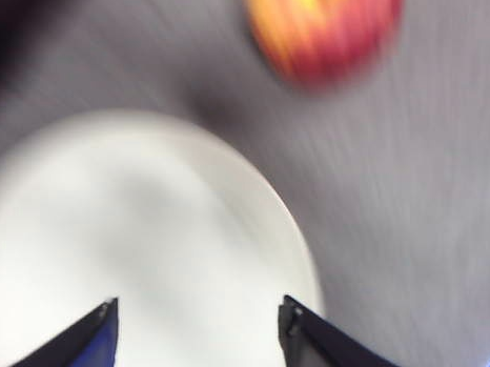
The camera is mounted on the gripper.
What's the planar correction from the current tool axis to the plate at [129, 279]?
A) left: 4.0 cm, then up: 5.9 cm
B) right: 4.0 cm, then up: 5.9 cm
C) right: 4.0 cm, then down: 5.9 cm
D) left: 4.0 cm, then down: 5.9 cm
D) left: 4.0 cm, then down: 5.9 cm
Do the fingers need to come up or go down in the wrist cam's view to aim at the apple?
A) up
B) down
A) up
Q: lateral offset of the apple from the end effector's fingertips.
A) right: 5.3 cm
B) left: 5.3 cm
A) right: 5.3 cm
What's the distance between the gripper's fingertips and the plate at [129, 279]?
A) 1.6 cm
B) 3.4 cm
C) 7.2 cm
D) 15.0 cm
D) 15.0 cm
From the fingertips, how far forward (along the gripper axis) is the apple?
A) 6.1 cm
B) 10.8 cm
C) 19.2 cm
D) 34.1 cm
B) 10.8 cm
